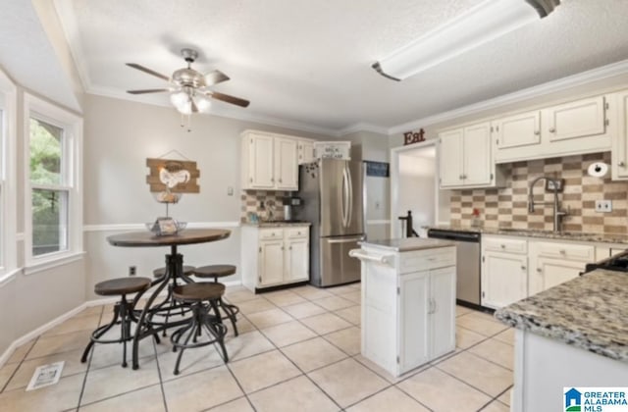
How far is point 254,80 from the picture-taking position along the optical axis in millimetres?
3180

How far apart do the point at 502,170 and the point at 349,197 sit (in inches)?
75.4

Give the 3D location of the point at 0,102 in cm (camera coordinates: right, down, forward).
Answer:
(-242, -80, 227)

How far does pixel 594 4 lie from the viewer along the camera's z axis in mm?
1948

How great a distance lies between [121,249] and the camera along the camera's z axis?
3.47 meters

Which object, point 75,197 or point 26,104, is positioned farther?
point 75,197

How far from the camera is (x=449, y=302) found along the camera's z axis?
2.25 m

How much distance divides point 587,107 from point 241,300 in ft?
13.3

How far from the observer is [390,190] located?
5027 mm

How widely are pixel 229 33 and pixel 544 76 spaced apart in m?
3.08

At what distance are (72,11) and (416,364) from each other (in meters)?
3.41

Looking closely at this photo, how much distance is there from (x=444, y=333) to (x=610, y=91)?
2.55 meters

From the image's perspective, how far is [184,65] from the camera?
112 inches

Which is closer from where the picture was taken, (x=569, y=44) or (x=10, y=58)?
(x=10, y=58)

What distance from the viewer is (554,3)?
1.89 m

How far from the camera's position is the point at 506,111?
3.52 m

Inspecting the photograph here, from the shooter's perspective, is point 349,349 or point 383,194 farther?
point 383,194

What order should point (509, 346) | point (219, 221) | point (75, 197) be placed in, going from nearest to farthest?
point (509, 346), point (75, 197), point (219, 221)

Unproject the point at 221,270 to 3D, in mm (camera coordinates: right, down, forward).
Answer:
(-895, 620, 2834)

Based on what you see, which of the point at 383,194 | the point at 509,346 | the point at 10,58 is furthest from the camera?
the point at 383,194

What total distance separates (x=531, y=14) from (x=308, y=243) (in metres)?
3.29

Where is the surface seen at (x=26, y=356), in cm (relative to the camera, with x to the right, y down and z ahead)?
(-219, 115, 224)

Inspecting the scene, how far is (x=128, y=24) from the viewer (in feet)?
7.13
